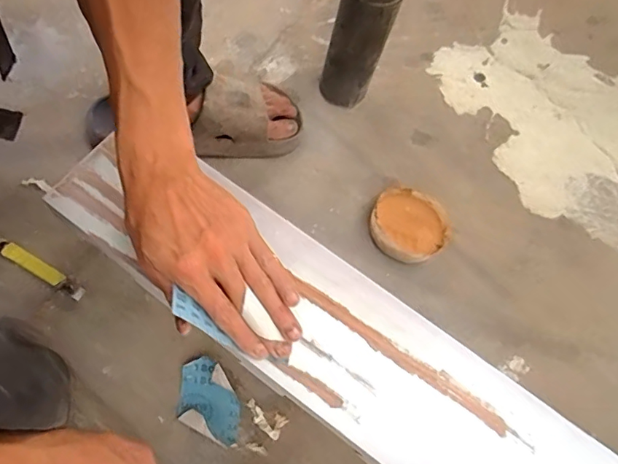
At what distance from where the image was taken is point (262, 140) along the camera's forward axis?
0.67m

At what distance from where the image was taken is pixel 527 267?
676 mm

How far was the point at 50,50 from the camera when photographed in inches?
28.05

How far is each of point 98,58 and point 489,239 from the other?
592 mm

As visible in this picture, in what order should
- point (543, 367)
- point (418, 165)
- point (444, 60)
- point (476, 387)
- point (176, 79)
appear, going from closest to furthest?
point (176, 79), point (476, 387), point (543, 367), point (418, 165), point (444, 60)

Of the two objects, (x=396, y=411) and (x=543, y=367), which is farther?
(x=543, y=367)

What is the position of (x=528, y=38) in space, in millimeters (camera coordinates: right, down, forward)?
(336, -298, 842)

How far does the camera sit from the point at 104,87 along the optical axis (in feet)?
2.28

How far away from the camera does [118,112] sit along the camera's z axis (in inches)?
13.99

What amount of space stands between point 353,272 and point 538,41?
0.60 metres

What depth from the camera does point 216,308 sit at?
1.248 feet

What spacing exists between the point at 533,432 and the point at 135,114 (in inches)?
15.23

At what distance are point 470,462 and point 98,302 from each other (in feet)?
1.41

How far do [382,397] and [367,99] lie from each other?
0.48m

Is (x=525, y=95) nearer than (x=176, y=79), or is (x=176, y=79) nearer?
(x=176, y=79)

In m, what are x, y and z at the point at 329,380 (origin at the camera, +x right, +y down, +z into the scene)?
(0.015, 0.120, 0.403)

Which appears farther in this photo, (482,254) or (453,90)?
(453,90)

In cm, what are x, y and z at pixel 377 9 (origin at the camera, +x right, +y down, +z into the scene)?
(7.2, -24.2, 57.9)

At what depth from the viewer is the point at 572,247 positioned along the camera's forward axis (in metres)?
0.70

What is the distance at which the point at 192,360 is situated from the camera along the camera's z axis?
564mm

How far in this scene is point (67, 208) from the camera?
0.43 meters

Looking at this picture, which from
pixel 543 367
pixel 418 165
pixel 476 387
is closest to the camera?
pixel 476 387

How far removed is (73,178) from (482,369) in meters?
0.39
